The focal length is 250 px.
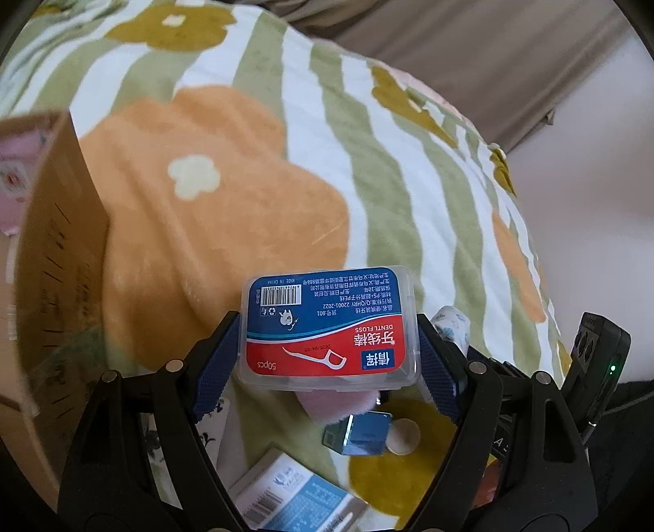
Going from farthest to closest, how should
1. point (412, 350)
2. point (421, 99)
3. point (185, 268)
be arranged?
1. point (421, 99)
2. point (185, 268)
3. point (412, 350)

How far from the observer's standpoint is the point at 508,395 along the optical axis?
0.058 m

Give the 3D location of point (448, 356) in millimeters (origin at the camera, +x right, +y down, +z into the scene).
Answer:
(44, 38, 77)

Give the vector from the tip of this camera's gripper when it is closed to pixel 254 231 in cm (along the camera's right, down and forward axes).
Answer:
(-5.2, -4.9, 4.7)

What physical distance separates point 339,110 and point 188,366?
0.364m

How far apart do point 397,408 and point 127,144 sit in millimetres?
333

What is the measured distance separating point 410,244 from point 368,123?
0.650 feet

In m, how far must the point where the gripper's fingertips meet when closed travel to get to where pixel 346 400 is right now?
0.059

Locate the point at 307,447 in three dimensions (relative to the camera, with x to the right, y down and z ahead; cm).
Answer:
(-1.3, 14.3, 14.2)

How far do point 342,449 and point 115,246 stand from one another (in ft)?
0.672

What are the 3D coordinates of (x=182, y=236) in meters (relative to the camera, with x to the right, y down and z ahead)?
(-0.094, -0.009, 0.146)

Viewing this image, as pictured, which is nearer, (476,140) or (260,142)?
(260,142)

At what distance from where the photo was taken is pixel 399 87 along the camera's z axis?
51.3cm

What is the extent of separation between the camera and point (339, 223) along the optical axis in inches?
8.62

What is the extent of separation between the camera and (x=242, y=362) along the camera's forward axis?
0.323ft

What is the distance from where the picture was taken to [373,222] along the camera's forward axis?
23.7cm

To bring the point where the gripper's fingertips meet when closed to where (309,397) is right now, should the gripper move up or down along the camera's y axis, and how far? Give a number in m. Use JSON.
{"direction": "down", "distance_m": 0.054}

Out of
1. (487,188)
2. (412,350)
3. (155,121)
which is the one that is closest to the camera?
(412,350)

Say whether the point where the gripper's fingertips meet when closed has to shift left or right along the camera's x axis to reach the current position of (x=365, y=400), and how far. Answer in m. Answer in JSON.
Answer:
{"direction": "right", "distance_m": 0.025}

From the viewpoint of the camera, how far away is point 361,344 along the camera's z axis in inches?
3.69

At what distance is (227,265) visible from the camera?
0.160 m

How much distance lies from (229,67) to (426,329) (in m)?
0.377

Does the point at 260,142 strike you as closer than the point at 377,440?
No

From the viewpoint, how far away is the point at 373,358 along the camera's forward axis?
91mm

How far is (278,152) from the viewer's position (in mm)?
227

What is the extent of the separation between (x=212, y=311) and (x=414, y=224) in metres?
0.215

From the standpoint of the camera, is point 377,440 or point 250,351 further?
point 377,440
